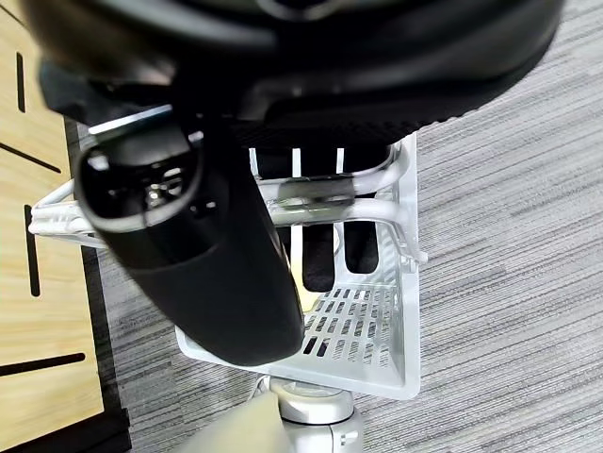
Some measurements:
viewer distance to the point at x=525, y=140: 0.590 m
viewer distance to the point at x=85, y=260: 0.683 m
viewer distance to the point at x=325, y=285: 0.140 m
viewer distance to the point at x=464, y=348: 0.529 m
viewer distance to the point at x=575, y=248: 0.529 m
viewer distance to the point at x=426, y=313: 0.554 m
